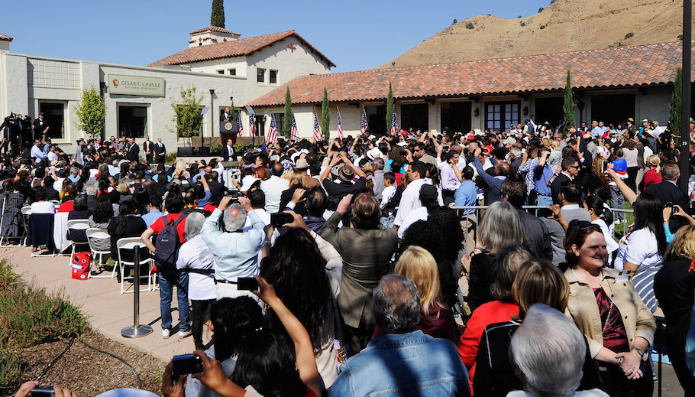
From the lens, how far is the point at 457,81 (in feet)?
95.0

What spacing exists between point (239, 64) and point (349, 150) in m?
24.9

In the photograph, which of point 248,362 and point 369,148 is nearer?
point 248,362

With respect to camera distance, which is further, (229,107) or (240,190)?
(229,107)

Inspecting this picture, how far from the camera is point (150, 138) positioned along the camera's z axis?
33.6 m

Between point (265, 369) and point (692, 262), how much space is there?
267 cm

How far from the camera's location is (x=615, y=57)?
2613 centimetres

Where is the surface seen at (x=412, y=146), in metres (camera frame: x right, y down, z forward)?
(1.37, -1.11, 11.91)

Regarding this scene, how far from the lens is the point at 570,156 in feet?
28.7

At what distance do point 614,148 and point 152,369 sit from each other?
11.5 meters

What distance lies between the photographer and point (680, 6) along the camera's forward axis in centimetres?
8012

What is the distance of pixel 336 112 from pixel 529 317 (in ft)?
102

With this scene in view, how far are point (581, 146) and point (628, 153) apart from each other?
7.78ft

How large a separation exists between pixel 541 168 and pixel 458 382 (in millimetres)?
8258

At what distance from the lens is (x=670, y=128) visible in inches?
808

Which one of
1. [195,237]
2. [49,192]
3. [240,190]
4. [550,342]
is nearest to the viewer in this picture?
[550,342]

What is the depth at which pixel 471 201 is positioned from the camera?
326 inches

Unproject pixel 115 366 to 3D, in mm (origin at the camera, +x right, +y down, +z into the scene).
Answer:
(-2305, 1659, 5570)

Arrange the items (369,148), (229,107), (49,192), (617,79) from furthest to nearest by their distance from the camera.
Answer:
(229,107)
(617,79)
(369,148)
(49,192)

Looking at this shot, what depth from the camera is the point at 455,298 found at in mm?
4795

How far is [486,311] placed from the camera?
10.5 ft

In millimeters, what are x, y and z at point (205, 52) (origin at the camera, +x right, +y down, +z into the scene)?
(-10706, -10972, 41529)

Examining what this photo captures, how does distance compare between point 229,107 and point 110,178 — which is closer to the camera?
point 110,178
